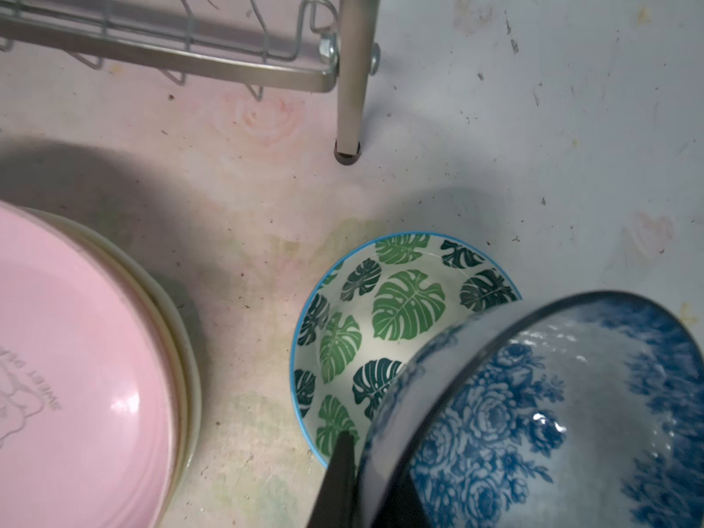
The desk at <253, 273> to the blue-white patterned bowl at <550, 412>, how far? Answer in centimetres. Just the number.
16.8

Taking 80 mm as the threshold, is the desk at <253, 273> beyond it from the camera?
Yes.

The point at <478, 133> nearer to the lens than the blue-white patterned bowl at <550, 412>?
No.

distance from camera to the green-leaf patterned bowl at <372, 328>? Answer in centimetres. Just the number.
18.9

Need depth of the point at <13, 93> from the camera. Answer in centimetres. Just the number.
18.2

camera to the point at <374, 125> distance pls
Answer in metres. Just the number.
0.198

